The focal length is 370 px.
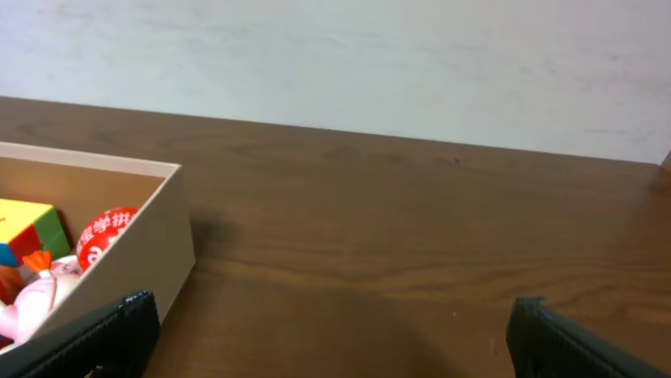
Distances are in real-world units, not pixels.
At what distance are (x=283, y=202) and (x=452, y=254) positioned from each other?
198mm

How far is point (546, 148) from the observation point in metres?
0.61

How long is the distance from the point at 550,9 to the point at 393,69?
0.725ft

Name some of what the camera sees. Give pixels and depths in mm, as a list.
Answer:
- white wall (331,52): 547 mm

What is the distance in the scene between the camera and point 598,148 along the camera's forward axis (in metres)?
0.61

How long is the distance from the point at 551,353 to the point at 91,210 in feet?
1.14

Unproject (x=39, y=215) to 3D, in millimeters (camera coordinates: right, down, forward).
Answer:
(-241, 22, 294)

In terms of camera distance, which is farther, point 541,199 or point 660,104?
point 660,104

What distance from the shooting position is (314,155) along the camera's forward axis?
0.55 m

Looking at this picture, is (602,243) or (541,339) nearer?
(541,339)

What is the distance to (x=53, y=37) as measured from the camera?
55.6 centimetres

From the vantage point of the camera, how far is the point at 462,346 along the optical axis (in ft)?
0.96

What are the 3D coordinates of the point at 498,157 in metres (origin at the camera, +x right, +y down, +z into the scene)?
(0.254, -0.049, 0.583)

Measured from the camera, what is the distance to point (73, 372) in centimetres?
6.6

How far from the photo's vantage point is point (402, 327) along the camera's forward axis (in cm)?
30.3

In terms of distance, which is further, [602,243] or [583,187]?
[583,187]

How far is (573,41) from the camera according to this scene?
1.725 feet

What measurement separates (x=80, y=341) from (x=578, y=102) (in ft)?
2.21
